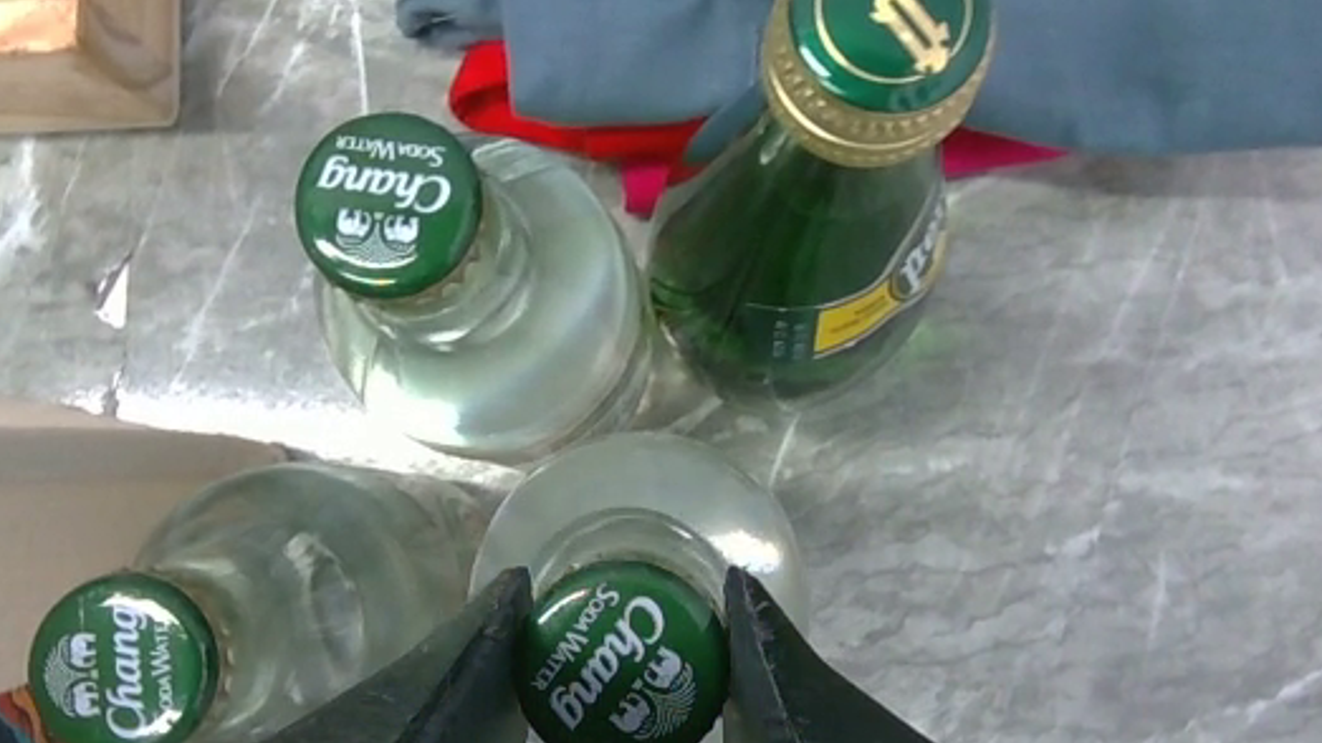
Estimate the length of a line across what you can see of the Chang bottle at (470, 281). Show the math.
True span ≈ 6.0 cm
Edge pixels: (321, 324), (623, 238)
Apparent span = sqrt((623 - 321)^2 + (324 - 238)^2) = 314 px
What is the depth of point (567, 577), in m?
0.120
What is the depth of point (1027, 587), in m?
0.301
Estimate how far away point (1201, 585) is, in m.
0.300
